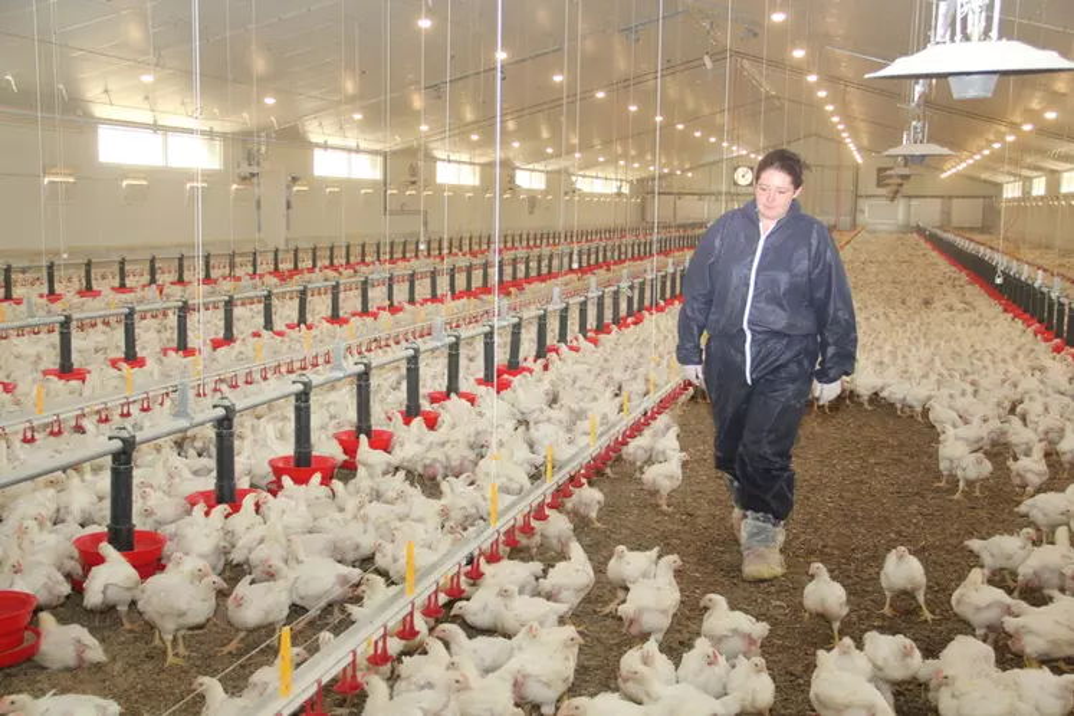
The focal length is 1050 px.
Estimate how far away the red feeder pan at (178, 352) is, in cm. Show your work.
Edge pixels: (161, 352), (197, 352)
Actual size ≈ 36.7 cm
Apparent size = 197 − 161 = 36 px
Depth = focal length × actual size ÷ apparent size = 1050 × 36.7 ÷ 36 = 1070.4 cm
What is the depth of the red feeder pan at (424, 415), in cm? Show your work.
Edge pixels: (398, 412), (439, 417)
Actual size ≈ 32.4 cm
Apparent size = √((439 − 398)² + (417 − 412)²) = 41 px
Depth = focal length × actual size ÷ apparent size = 1050 × 32.4 ÷ 41 = 829.8 cm
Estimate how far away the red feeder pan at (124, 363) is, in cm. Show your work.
Edge pixels: (108, 363), (146, 363)
Actual size ≈ 36.0 cm
Apparent size = 146 − 108 = 38 px
Depth = focal length × actual size ÷ apparent size = 1050 × 36.0 ÷ 38 = 994.7 cm
